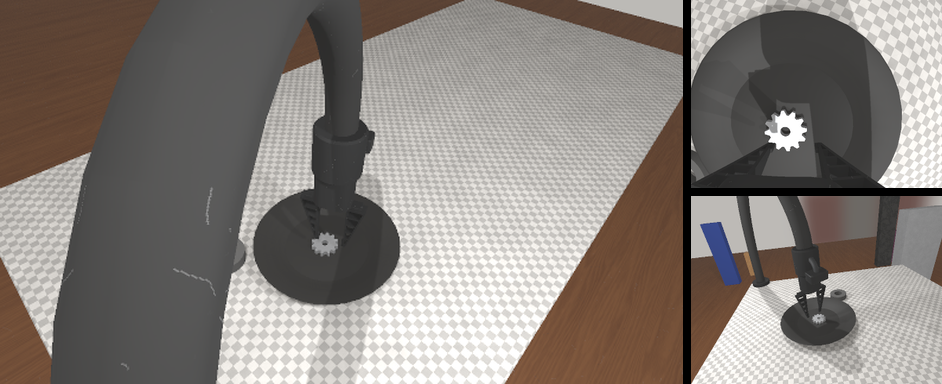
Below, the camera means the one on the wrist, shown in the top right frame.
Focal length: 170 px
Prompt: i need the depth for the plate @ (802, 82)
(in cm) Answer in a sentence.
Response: The distance from the camera to the plate @ (802, 82) is 17.6 cm.

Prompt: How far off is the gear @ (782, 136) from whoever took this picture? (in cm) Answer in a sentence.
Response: Looking through the camera, the gear @ (782, 136) is about 17.3 cm away.

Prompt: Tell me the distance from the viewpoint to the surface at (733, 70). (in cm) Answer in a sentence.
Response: The surface at (733, 70) has a depth from the camera of 16.6 cm.

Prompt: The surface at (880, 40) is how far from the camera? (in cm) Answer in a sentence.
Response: The depth of the surface at (880, 40) is 17.9 cm.

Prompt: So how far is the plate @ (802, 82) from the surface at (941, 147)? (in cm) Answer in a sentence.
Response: Between the plate @ (802, 82) and the surface at (941, 147), the distance is 23.1 cm.

